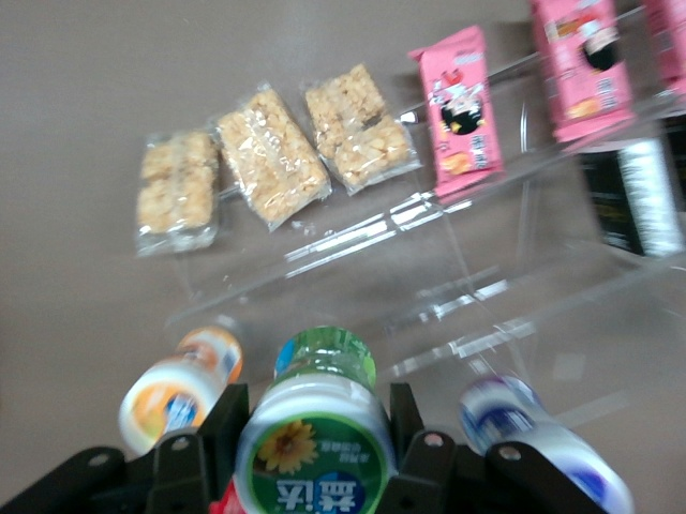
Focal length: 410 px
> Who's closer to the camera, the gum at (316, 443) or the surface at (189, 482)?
the surface at (189, 482)
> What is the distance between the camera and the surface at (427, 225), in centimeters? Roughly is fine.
40 cm
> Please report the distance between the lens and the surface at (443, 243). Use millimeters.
400 mm
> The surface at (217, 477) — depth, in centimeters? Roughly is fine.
11 cm
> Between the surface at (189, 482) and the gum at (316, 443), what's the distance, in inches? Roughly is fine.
2 in
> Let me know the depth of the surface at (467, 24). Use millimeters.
372 mm
